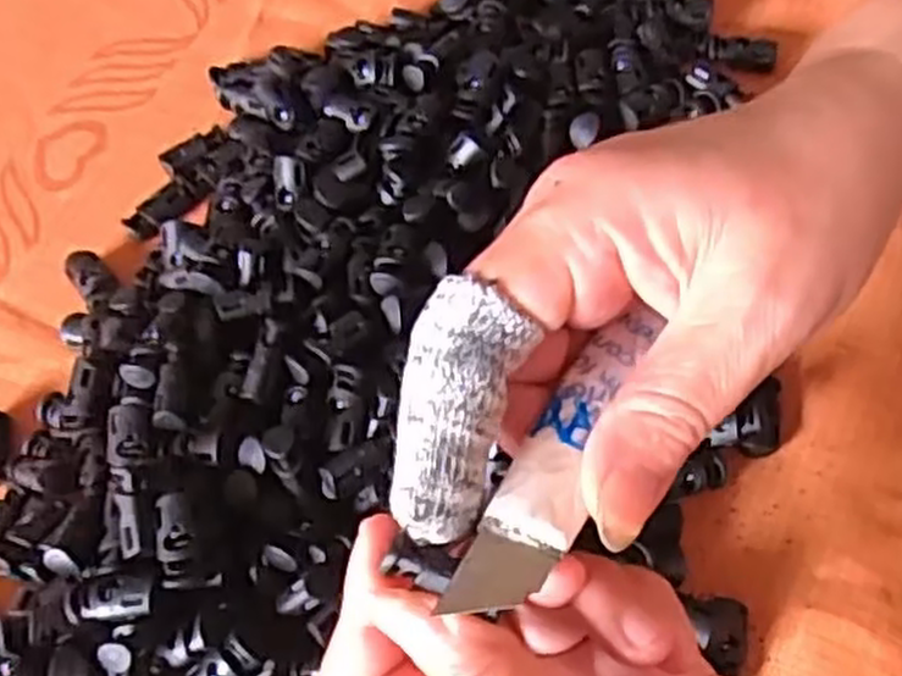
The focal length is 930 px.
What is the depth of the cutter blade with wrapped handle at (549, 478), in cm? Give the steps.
Edges: (650, 308), (480, 613)
True span ≈ 7.6 cm
Span in the image = sqrt((650 - 480)^2 + (613 - 308)^2) = 349 px
Distance = focal length * true span / span in the image = 930 * 7.6 / 349 = 20.3 cm
